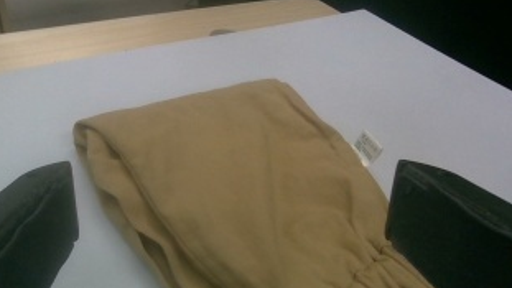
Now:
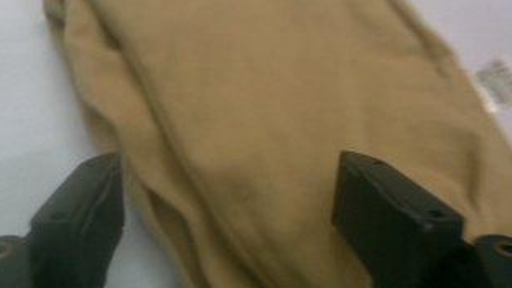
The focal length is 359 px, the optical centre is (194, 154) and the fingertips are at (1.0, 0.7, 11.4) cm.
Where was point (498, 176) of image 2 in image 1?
[363, 203]
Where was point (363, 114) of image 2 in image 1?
[279, 178]
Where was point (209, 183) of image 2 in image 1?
[172, 223]
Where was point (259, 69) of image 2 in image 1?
[202, 161]
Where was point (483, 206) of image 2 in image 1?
[355, 223]
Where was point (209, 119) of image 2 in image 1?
[172, 189]
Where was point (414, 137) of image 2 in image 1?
[312, 187]
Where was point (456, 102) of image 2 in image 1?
[340, 163]
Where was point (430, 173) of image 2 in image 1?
[324, 208]
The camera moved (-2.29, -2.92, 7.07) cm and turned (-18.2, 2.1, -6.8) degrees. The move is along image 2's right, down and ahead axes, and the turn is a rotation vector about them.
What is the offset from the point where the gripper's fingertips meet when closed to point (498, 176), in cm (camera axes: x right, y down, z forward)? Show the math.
Match in image 1: (363, 203)
Lens distortion: small
Corrected for the turn = (363, 203) rotated by (18.2, -2.1, 6.8) degrees = (347, 107)
Parallax in x = 347 − 498 = -151 px
Pixels from centre = 347 − 194 = 153 px
Depth = (focal length × move right − pixels from centre × move ahead) ÷ parallax = (359 × (-2.29) − 153 × 7.07) ÷ (-151) = (-822.11 − 1081.71) ÷ (-151) = -1903.82 ÷ (-151) = 12.6 cm
Right of the camera = (x − centre x) × depth ÷ focal length = (498 − 194) × 12.6 ÷ 359 = 10.7 cm
Down from the camera = (y − centre y) × depth ÷ focal length = (176 − 154) × 12.6 ÷ 359 = 0.8 cm
Offset = (right, down, depth) − fingertips = (10.7, 0.8, 12.6) − (1.0, 0.7, 11.4) = (9.7, 0.1, 1.2) cm
Between the fingers? no
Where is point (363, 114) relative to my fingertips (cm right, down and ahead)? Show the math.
Match in image 1: (279, 178)
Lens distortion: small
Corrected for the turn = (279, 178) rotated by (18.2, -2.1, 6.8) degrees = (271, 72)
Parallax in x = 271 − 363 = -92 px
Pixels from centre = 271 − 194 = 77 px
Depth = (focal length × move right − pixels from centre × move ahead) ÷ parallax = (359 × (-2.29) − 77 × 7.07) ÷ (-92) = (-822.11 − 544.39) ÷ (-92) = -1366.5 ÷ (-92) = 14.9 cm
Right of the camera = (x − centre x) × depth ÷ focal length = (363 − 194) × 14.9 ÷ 359 = 7.0 cm
Down from the camera = (y − centre y) × depth ÷ focal length = (114 − 154) × 14.9 ÷ 359 = -1.7 cm
Offset = (right, down, depth) − fingertips = (7.0, -1.7, 14.9) − (1.0, 0.7, 11.4) = (6.0, -2.4, 3.5) cm
Between the fingers? no
